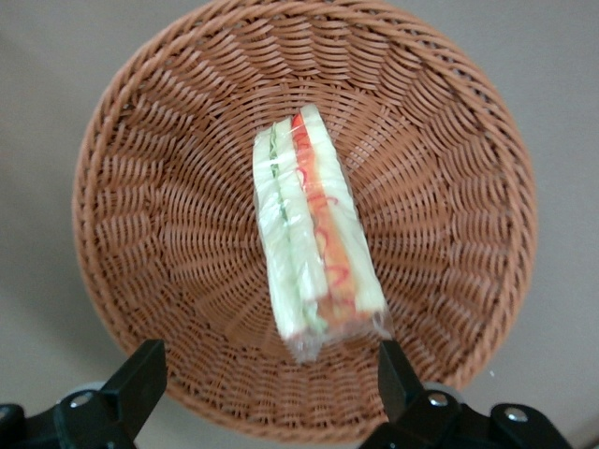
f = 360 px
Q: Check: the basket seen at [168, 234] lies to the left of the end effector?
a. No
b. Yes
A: b. Yes
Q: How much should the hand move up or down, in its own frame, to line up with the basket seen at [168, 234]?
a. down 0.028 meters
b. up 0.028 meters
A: b. up 0.028 meters
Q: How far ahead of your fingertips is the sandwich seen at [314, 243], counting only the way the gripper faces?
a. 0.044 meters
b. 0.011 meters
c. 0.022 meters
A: b. 0.011 meters
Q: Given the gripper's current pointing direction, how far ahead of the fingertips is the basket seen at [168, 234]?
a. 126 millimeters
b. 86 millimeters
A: a. 126 millimeters
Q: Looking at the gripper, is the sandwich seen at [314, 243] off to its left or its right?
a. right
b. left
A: a. right
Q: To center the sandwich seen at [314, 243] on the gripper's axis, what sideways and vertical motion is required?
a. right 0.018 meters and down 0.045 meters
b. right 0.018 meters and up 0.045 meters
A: b. right 0.018 meters and up 0.045 meters
